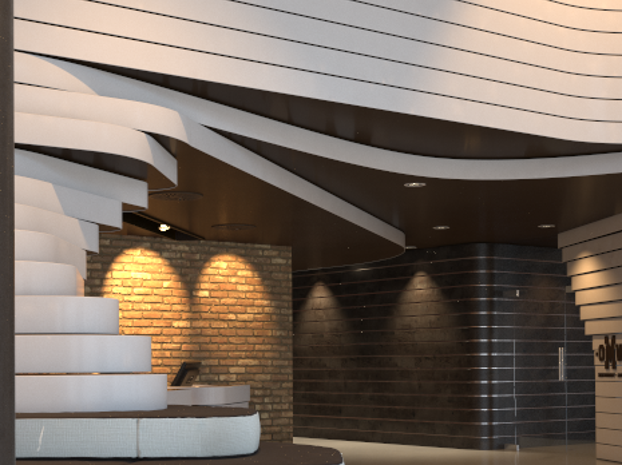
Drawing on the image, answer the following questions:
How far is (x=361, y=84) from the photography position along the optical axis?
822 cm

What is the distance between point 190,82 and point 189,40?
0.85 ft

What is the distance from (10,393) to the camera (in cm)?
272

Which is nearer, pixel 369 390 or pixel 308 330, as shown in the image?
pixel 369 390

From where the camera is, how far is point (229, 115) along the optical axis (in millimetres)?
8115

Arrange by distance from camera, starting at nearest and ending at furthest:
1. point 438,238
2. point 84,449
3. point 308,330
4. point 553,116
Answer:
point 84,449, point 553,116, point 438,238, point 308,330

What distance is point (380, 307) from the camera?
55.1ft

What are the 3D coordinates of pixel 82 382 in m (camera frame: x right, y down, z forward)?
(-1.00, 0.65, 5.06)

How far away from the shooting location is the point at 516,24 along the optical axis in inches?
365

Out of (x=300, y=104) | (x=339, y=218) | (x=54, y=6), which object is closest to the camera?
(x=54, y=6)

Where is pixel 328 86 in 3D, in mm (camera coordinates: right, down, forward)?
(112, -970, 8035)

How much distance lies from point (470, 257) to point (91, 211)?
909cm

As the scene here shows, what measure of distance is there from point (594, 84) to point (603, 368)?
4836 mm

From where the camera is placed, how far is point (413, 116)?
28.2 ft

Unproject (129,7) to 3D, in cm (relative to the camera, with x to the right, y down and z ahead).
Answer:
(-108, -133, 713)

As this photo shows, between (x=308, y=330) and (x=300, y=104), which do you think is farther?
(x=308, y=330)

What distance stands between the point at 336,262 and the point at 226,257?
3089 millimetres

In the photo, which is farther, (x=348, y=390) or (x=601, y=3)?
(x=348, y=390)

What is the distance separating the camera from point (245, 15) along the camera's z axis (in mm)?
7660

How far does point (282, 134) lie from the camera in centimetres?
866

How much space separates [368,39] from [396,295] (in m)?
8.57

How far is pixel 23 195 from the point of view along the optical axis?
6.44 metres

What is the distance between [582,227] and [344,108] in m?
6.29
